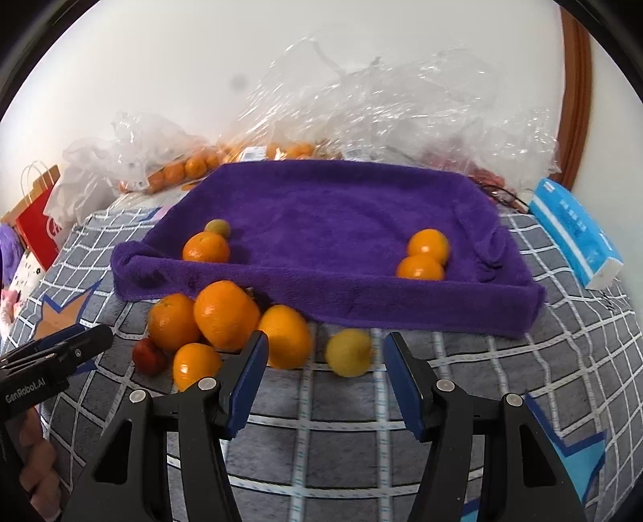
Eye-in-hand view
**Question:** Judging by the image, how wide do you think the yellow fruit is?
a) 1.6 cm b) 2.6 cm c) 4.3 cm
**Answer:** b

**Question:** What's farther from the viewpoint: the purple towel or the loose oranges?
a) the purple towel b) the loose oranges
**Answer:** a

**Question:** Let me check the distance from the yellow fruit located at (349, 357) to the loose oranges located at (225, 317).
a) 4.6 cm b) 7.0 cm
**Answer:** b

